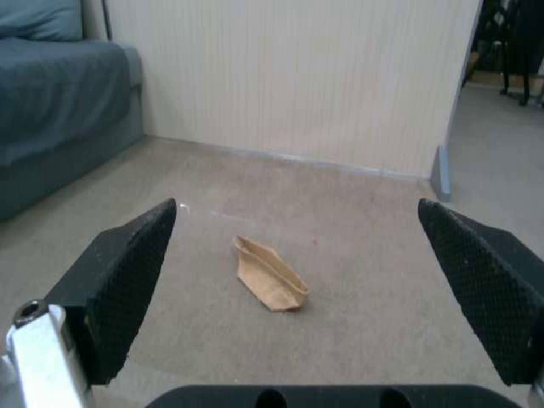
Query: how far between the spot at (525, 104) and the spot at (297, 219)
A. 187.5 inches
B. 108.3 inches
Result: B
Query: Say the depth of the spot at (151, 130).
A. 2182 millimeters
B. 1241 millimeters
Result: B
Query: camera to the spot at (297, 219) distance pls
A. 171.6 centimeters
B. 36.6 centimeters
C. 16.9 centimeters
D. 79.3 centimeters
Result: D
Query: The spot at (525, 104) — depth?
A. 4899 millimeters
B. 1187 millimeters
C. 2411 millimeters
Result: C
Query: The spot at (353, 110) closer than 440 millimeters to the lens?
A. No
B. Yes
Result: A
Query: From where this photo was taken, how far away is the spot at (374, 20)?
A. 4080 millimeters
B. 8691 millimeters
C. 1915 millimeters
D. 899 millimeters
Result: D
